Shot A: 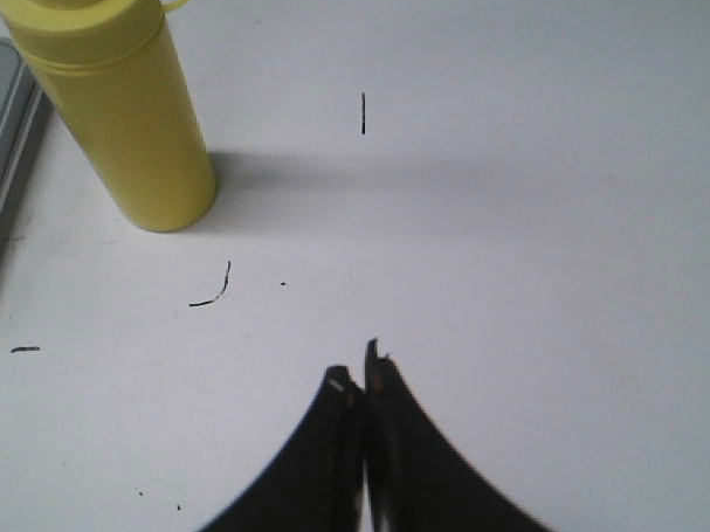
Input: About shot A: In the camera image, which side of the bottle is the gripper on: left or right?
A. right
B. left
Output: A. right
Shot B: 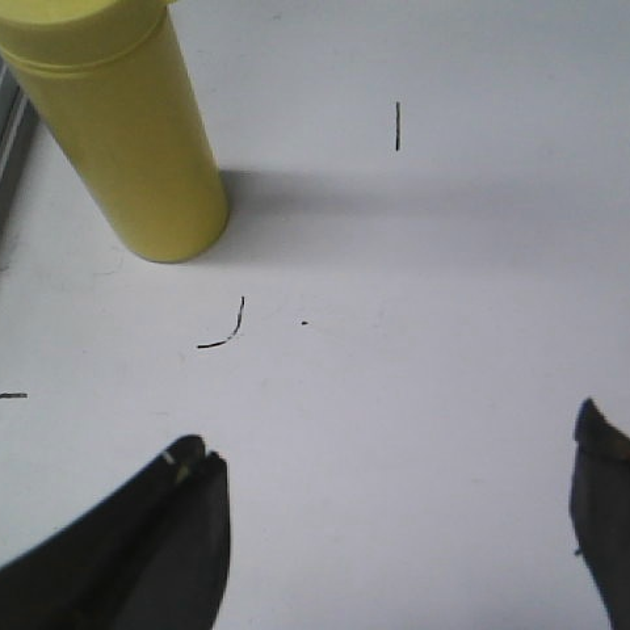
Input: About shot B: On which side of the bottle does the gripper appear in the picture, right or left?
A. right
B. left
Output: A. right
